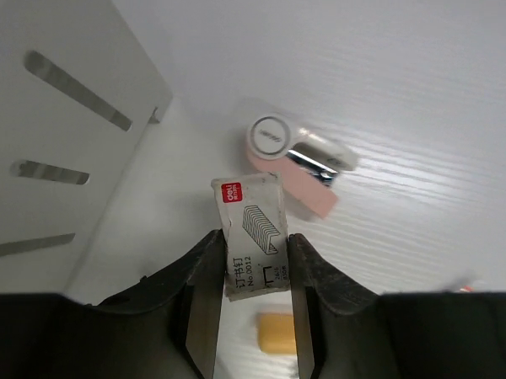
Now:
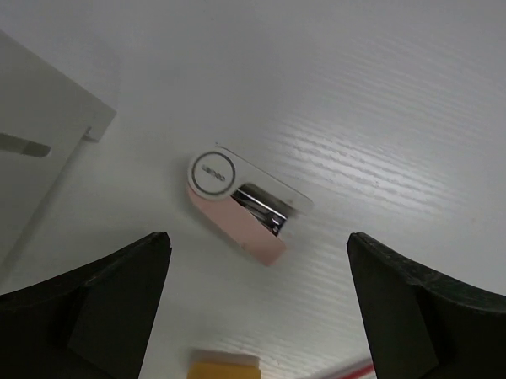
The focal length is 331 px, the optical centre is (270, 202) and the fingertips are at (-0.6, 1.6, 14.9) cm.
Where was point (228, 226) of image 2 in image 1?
[286, 181]
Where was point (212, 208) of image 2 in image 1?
[271, 166]
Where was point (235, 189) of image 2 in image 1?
[290, 148]
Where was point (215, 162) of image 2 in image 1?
[271, 126]
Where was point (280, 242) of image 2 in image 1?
[332, 194]
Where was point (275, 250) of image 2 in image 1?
[328, 202]
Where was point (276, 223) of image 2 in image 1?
[327, 177]
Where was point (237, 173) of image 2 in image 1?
[291, 134]
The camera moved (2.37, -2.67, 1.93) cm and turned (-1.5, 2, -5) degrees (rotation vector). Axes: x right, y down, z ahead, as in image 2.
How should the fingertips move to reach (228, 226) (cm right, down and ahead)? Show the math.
In image 1: (286, 181)
Lens distortion: small
Without the rotation = (286, 181) rotated by (1.5, -2, 5) degrees = (277, 173)
Parallax in y = 173 - 226 = -53 px
Pixels from centre = 173 - 202 = -29 px
Depth = (focal length * move down - pixels from centre * move ahead) / parallax = (331 * (-2.67) - (-29) * 1.93) / (-53) = (-883.77 - (-55.97)) / (-53) = -827.8 / (-53) = 15.6 cm
Right of the camera = (x - centre x) * depth / focal length = (228 - 270) * 15.6 / 331 = -2.0 cm
Down from the camera = (y - centre y) * depth / focal length = (226 - 202) * 15.6 / 331 = 1.1 cm
From the fingertips = (right, down, depth) - fingertips = (-2.0, 1.1, 15.6) - (-0.6, 1.6, 14.9) = (-1.4, -0.5, 0.7) cm
If I closed now, would that point be between the fingertips? maybe
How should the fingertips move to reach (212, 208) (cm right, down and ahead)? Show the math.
In image 1: (271, 166)
Lens distortion: small
Without the rotation = (271, 166) rotated by (1.5, -2, 5) degrees = (263, 157)
Parallax in x = 263 - 212 = 51 px
Pixels from centre = 263 - 270 = -7 px
Depth = (focal length * move right - pixels from centre * move ahead) / parallax = (331 * 2.37 - (-7) * 1.93) / 51 = (784.47 - (-13.51)) / 51 = 797.98 / 51 = 15.6 cm
Right of the camera = (x - centre x) * depth / focal length = (212 - 270) * 15.6 / 331 = -2.7 cm
Down from the camera = (y - centre y) * depth / focal length = (208 - 202) * 15.6 / 331 = 0.3 cm
From the fingertips = (right, down, depth) - fingertips = (-2.7, 0.3, 15.6) - (-0.6, 1.6, 14.9) = (-2.1, -1.3, 0.7) cm
If I closed now, would that point be between the fingertips? maybe
